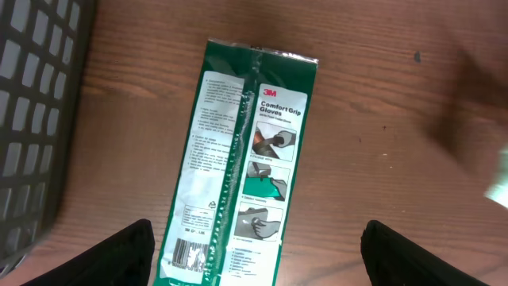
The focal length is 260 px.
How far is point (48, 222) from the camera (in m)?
0.271
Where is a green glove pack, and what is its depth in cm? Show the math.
Pixel: (221, 249)
Opposite edges: (181, 161), (293, 183)
Span in pixels = sqrt((293 - 181)^2 + (183 - 161)^2) = 114 px
Real span: about 13.0 cm
Distance = focal length * real span / span in pixels = 260 * 13.0 / 114 = 29.6 cm
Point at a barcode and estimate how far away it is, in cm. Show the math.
Pixel: (189, 253)
Opposite edges: (173, 251), (205, 259)
Span in pixels = sqrt((205 - 173)^2 + (259 - 251)^2) = 33 px
Real span: about 3.5 cm
Distance = focal length * real span / span in pixels = 260 * 3.5 / 33 = 27.6 cm
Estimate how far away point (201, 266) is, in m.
0.278
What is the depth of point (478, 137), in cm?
34.1
